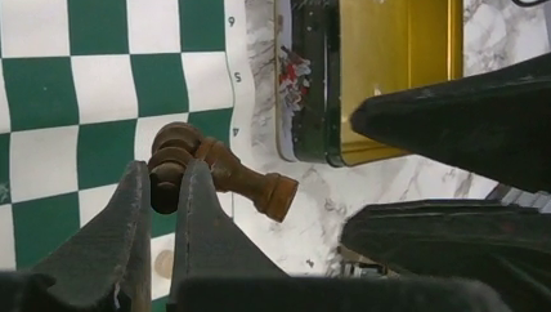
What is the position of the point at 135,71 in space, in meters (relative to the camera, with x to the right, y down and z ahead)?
(-0.081, -0.048, 0.312)

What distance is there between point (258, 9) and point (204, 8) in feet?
0.166

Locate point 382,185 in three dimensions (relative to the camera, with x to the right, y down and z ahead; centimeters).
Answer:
(9.1, 2.4, 51.0)

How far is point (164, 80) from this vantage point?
1.070ft

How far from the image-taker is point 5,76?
0.844ft

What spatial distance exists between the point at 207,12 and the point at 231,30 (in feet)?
0.074

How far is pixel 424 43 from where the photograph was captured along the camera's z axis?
1.658 ft

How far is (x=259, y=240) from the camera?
15.80 inches

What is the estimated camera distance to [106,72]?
0.976ft

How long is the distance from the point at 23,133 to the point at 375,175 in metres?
0.315

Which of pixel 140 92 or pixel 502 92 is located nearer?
pixel 502 92

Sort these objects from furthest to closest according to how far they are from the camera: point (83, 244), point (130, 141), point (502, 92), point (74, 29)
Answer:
1. point (130, 141)
2. point (74, 29)
3. point (502, 92)
4. point (83, 244)

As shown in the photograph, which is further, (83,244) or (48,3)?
(48,3)

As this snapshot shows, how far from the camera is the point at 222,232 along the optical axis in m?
0.096

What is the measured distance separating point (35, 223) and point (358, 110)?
7.25 inches

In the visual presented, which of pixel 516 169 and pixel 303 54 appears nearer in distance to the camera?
pixel 516 169

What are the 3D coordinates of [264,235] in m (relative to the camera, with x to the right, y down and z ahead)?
(-0.009, 0.055, 0.405)

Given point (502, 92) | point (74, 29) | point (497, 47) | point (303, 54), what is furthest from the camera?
point (497, 47)

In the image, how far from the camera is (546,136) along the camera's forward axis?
6.98 inches

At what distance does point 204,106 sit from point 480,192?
16.10 inches

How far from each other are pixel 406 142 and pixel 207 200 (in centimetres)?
9.3

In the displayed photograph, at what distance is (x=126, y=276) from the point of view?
7.7 cm

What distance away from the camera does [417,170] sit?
1.809ft
